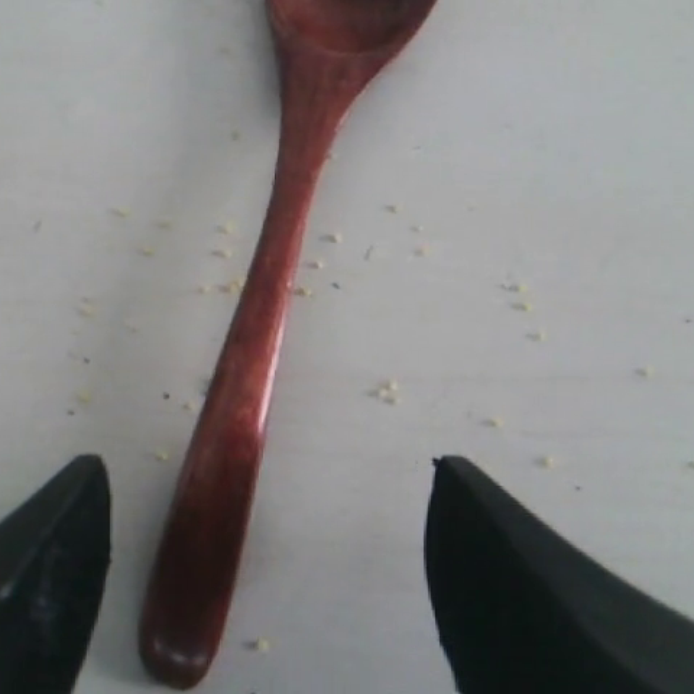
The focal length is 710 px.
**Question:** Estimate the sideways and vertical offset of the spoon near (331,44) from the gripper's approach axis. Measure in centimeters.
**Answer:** 1.5 right, 7.3 up

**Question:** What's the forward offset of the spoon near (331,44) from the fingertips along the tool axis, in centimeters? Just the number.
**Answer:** 7.7

